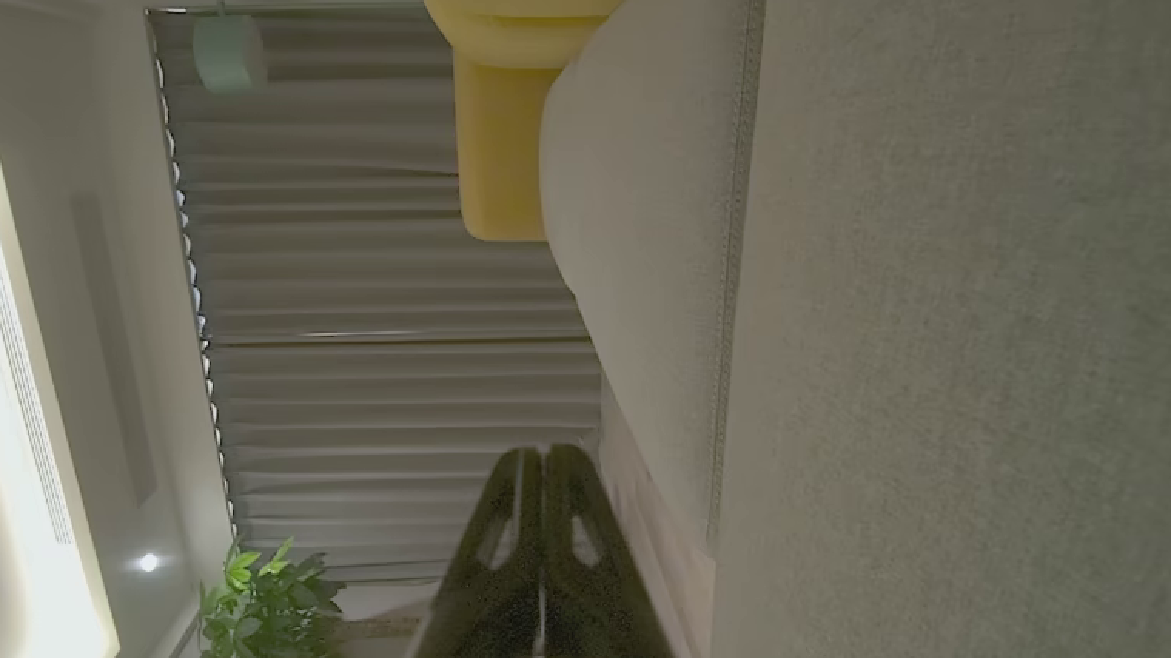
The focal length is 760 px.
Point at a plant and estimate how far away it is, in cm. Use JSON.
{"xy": [270, 612], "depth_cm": 343.8}
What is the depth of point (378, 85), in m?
3.485
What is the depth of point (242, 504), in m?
4.187
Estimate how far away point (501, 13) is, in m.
1.397
